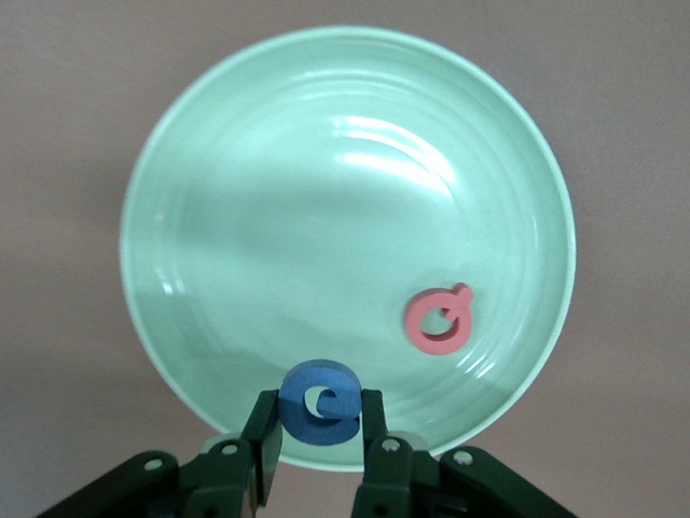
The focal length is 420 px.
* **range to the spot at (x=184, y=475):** 112 millimetres
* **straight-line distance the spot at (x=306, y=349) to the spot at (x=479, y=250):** 98 millimetres
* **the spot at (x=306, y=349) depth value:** 212 millimetres
